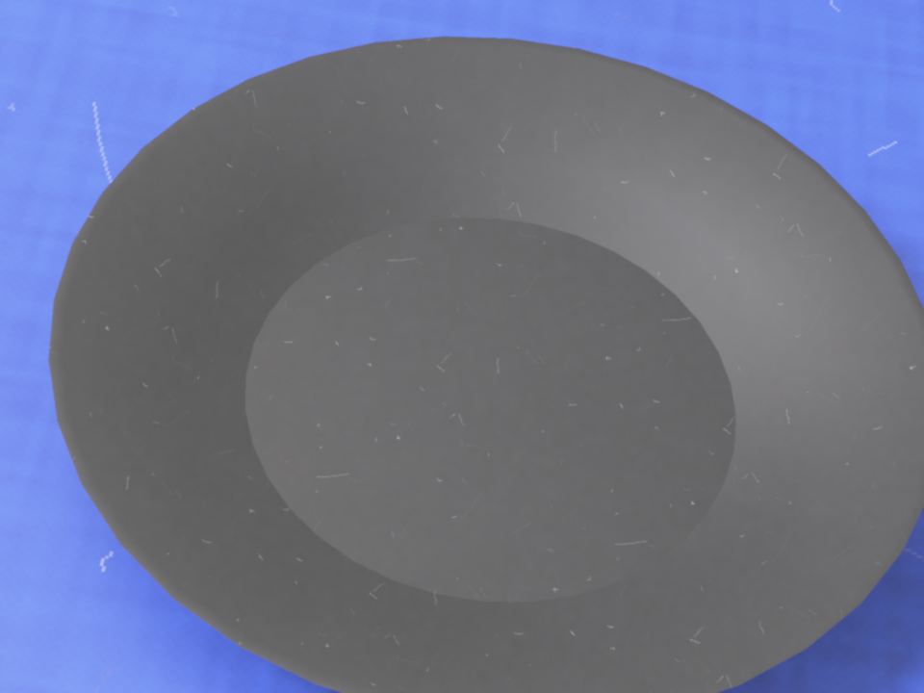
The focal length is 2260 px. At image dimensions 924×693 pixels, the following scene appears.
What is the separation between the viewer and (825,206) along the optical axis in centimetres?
53.7

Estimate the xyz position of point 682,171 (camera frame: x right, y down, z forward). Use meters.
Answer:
(0.054, -0.043, 0.551)

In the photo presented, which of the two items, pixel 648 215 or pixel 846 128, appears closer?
pixel 648 215

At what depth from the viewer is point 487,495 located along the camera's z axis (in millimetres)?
496

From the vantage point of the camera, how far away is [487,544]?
1.600ft

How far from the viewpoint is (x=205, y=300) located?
0.52 m

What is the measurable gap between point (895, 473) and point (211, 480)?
5.80 inches

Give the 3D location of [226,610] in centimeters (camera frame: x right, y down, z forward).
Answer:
(-4.7, 5.2, 44.8)

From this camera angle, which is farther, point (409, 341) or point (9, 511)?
point (409, 341)

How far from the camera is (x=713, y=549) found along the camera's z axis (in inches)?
19.24

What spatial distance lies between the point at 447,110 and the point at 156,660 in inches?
6.44

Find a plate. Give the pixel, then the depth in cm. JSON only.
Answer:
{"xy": [493, 374], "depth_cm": 51.9}

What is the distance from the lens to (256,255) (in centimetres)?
53.1

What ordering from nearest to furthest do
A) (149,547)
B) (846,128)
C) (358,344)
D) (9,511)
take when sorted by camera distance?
(149,547)
(9,511)
(358,344)
(846,128)

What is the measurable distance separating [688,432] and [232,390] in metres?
0.10

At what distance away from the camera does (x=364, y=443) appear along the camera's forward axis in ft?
1.65

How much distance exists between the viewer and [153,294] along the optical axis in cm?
51.1

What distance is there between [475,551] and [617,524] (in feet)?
0.11
